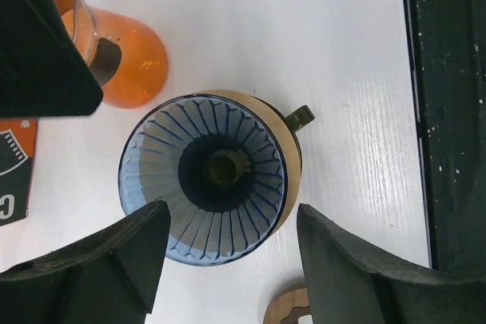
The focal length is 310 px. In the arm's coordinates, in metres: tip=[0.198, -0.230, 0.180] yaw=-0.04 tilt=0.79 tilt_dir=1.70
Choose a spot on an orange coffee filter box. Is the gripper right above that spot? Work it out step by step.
Orange coffee filter box: at (9, 138)
Where the gripper would land: (253, 185)
Error right in the picture ≈ -0.268 m
Error up in the picture ≈ 0.031 m
Picture right, in the arm's axes = (cos(yaw), sin(yaw)) = (cos(-0.04), sin(-0.04)) = (0.999, -0.040)
Picture up, in the arm's axes = (-sin(yaw), cos(yaw)) = (0.040, 0.999)
Move = error right · picture right + error up · picture up = -0.268 · (0.999, -0.040) + 0.031 · (0.040, 0.999) = (-0.266, 0.042) m
Target = tip + move = (0.198, -0.230) + (-0.266, 0.042) = (-0.068, -0.188) m
Distance to move = √((-0.266)² + 0.042²) = 0.269 m
Lined up (within 0.02 m)? 0.269 ≥ 0.02, so no
